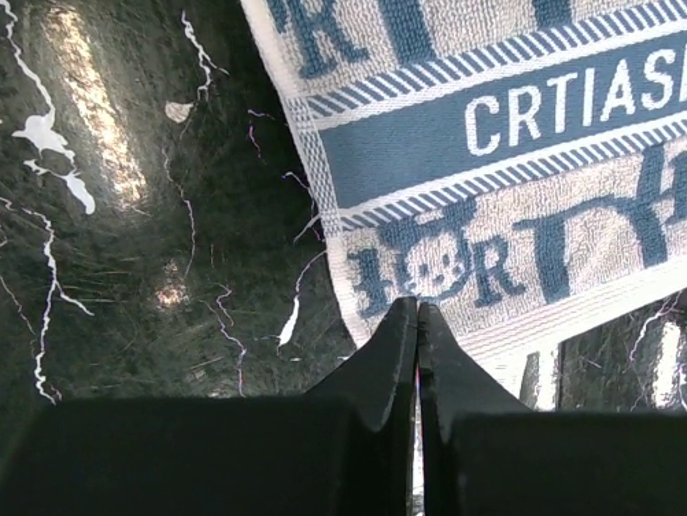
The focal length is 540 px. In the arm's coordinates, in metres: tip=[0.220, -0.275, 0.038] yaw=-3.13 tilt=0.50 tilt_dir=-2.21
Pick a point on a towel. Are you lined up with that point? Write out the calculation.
Towel: pixel (565, 118)
Going straight down, the gripper lands at: (400, 282)
Offset right in the picture ≈ 0.049 m
Offset up in the picture ≈ 0.048 m
Picture right, in the arm's axes = (cos(yaw), sin(yaw)) = (cos(-3.13), sin(-3.13)) = (-1.000, -0.012)
Picture up, in the arm's axes = (-sin(yaw), cos(yaw)) = (0.012, -1.000)
Move = offset right × picture right + offset up × picture up = 0.049 × (-1.000, -0.012) + 0.048 × (0.012, -1.000) = (-0.048, -0.049) m
Goal = tip + move = (0.220, -0.275) + (-0.048, -0.049) = (0.172, -0.324) m
Length of the move = √((-0.048)² + (-0.049)²) = 0.069 m
Lined up (within 0.02 m)? 0.069 ≥ 0.02, so no
